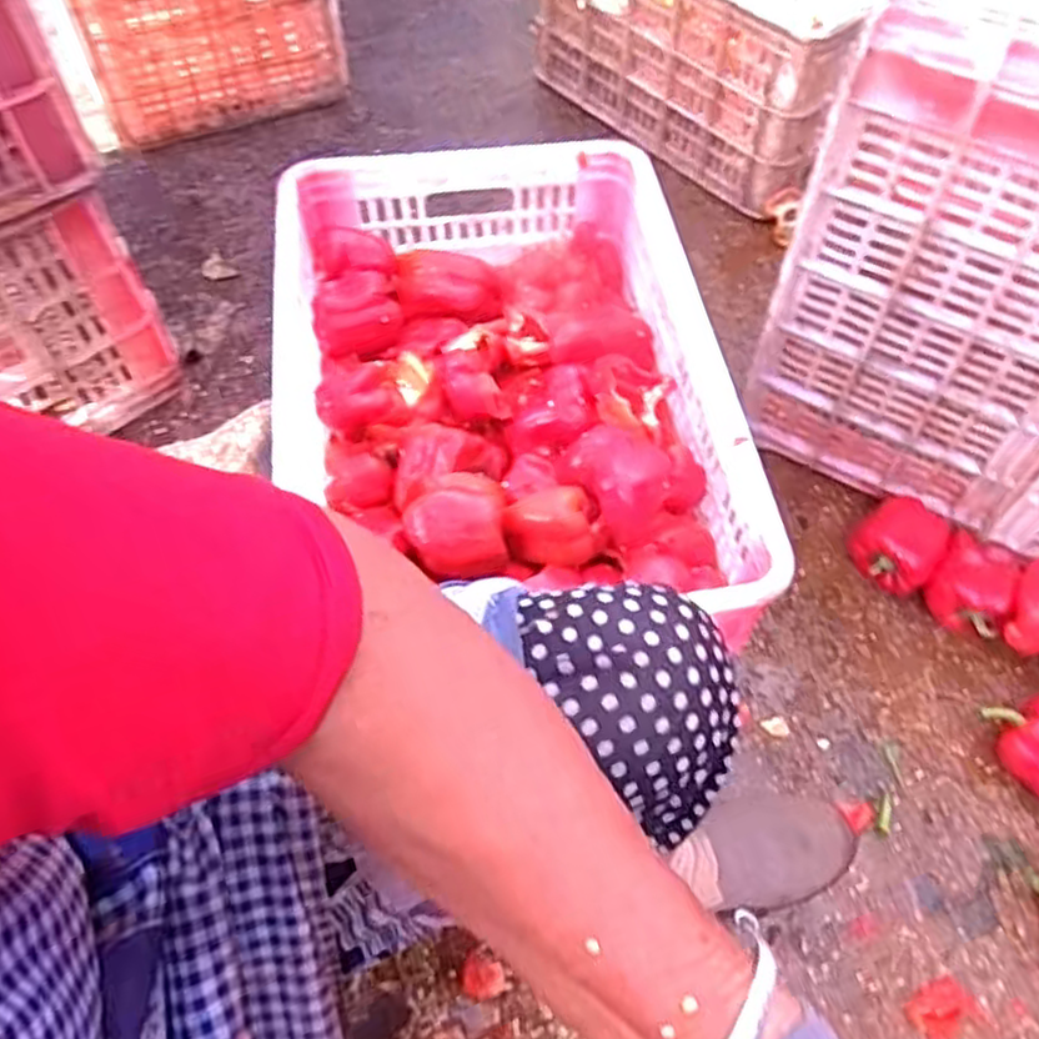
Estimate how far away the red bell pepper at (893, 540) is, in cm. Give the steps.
Edges: (923, 503), (869, 581)
Real size ≈ 10.1 cm
Size in the image = √((923 − 869)² + (581 − 503)²) = 95 px
Focal length ≈ 870 px
Distance = focal length × real size / size in the image = 870 × 10.1 / 95 = 92.5 cm
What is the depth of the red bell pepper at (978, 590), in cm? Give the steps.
Edges: (994, 544), (953, 631)
Real size ≈ 10.0 cm
Size in the image = √((994 − 953)² + (631 − 544)²) = 96 px
Distance = focal length × real size / size in the image = 870 × 10.0 / 96 = 90.6 cm
